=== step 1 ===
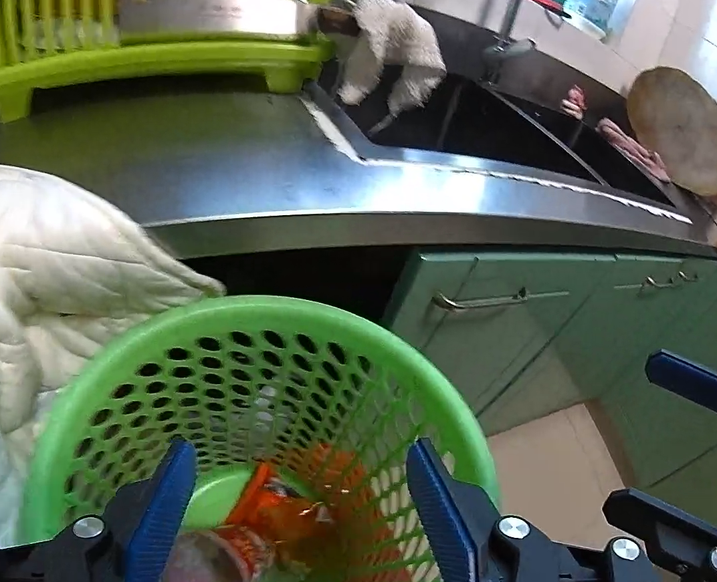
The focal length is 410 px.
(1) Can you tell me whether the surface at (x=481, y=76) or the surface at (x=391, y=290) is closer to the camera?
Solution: surface at (x=391, y=290)
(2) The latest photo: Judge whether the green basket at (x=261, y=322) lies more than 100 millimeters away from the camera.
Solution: Yes
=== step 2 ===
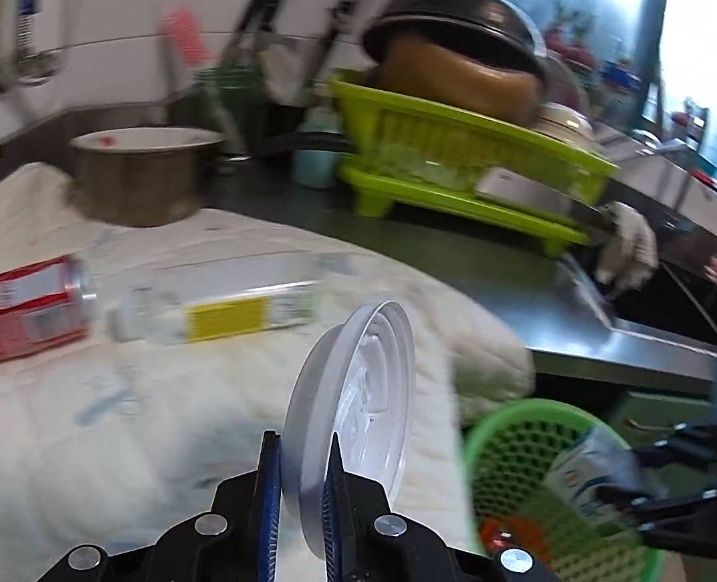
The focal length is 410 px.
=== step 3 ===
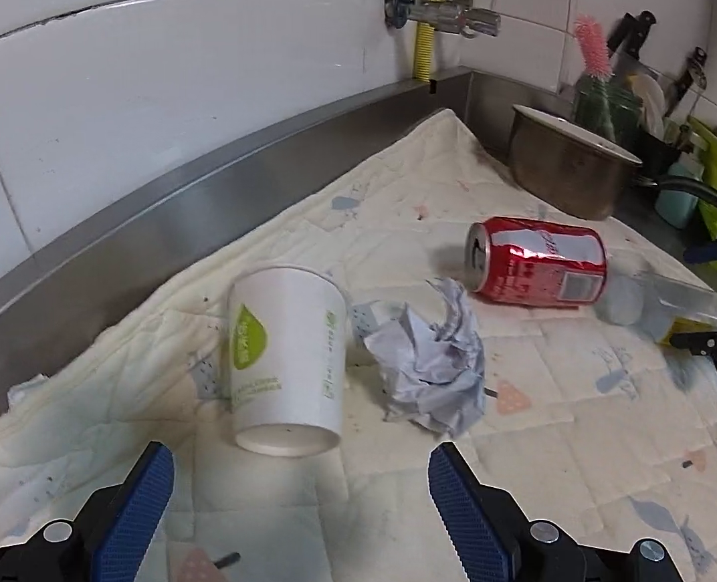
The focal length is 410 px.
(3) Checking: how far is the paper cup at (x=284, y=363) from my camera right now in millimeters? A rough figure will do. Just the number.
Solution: 183
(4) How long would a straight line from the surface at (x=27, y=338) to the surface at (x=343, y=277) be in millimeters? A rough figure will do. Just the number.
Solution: 228
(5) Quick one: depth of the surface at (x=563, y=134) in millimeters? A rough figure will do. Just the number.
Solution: 409
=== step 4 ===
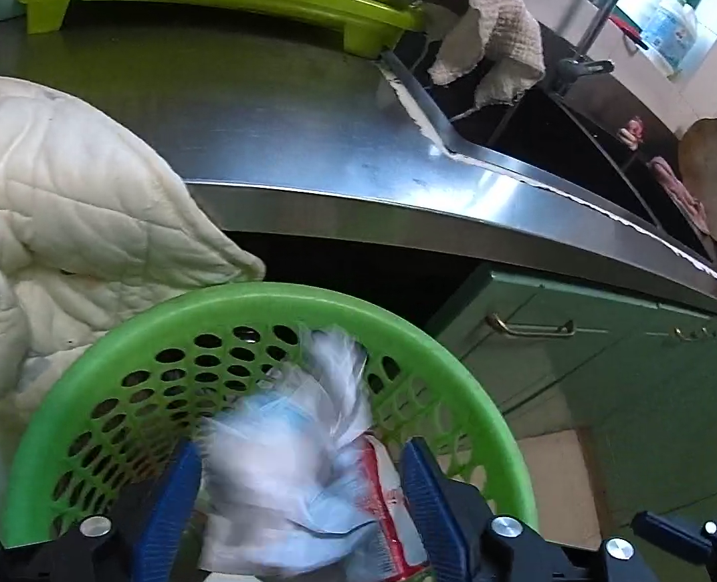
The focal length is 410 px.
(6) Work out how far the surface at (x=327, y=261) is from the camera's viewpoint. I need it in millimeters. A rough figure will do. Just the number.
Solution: 256
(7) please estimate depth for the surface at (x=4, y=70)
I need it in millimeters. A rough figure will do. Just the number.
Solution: 179
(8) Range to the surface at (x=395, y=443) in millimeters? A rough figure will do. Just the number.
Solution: 276
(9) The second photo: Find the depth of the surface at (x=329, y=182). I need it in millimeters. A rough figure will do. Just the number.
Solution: 613
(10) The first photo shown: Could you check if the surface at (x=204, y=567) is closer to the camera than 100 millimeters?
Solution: No
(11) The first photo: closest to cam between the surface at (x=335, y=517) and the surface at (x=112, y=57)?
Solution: surface at (x=112, y=57)
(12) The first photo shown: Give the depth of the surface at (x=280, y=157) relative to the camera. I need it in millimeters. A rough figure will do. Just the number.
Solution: 302
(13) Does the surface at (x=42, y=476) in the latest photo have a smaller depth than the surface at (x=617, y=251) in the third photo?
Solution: Yes
